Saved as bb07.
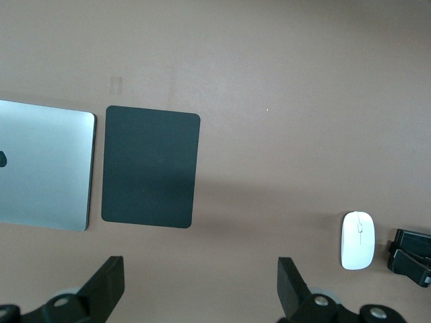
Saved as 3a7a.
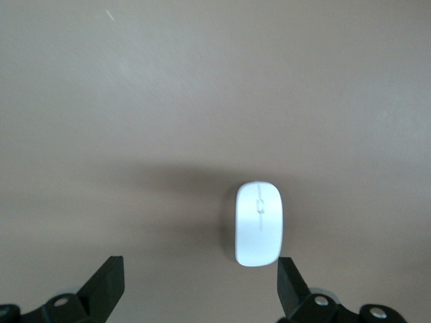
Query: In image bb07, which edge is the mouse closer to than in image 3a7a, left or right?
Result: right
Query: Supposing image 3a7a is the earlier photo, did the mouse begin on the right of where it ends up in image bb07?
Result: no
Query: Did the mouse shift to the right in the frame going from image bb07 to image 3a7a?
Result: no
